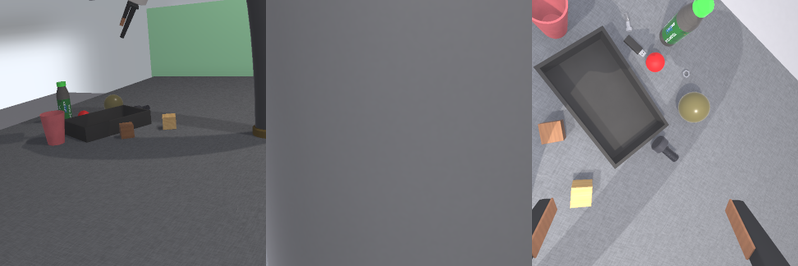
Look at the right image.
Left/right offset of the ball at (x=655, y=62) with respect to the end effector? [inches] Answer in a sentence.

Measured sideways from the fingers, the position of the ball at (x=655, y=62) is 1.1 inches right.

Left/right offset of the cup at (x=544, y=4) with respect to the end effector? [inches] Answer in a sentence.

Measured sideways from the fingers, the position of the cup at (x=544, y=4) is 6.4 inches left.

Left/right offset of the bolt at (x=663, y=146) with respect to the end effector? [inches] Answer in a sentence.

Measured sideways from the fingers, the position of the bolt at (x=663, y=146) is 1.8 inches right.

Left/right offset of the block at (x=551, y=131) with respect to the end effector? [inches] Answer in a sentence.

Measured sideways from the fingers, the position of the block at (x=551, y=131) is 6.1 inches left.

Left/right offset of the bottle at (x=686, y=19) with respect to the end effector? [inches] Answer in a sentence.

Measured sideways from the fingers, the position of the bottle at (x=686, y=19) is 2.9 inches right.

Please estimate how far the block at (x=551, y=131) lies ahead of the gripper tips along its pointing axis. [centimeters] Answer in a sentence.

The fingertips would draw level with the block at (x=551, y=131) after a forward move of 18.8 centimeters.

